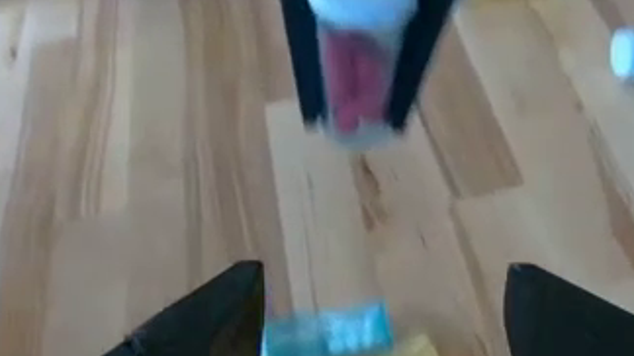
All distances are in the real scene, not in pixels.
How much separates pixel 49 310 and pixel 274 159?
0.145 meters

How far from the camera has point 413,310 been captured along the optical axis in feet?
0.987

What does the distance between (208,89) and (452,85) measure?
0.511 ft

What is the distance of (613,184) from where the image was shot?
32.0 cm

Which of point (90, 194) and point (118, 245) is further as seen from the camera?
point (90, 194)

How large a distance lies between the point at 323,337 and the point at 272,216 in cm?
8.4

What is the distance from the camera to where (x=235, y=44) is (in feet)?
1.428

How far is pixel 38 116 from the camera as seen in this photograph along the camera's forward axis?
0.427 metres

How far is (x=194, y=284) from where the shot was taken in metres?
0.331

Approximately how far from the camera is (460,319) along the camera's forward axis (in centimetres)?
29.4

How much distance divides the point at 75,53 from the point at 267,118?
167mm

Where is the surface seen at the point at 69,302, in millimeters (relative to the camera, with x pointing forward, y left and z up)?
(338, 130, -66)

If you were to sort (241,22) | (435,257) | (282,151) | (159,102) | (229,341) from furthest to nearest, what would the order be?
1. (241,22)
2. (159,102)
3. (282,151)
4. (435,257)
5. (229,341)

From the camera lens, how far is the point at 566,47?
38.0 cm

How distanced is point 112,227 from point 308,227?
11.3 cm

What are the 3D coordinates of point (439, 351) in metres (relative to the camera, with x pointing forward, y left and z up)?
(0.287, -0.056, -0.079)

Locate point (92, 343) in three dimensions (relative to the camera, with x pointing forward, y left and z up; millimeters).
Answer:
(321, 112, -83)

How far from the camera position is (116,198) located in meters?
0.374

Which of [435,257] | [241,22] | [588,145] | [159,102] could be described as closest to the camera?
[435,257]

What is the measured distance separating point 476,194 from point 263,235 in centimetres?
11.5

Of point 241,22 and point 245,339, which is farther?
point 241,22

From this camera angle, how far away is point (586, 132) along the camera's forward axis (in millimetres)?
342
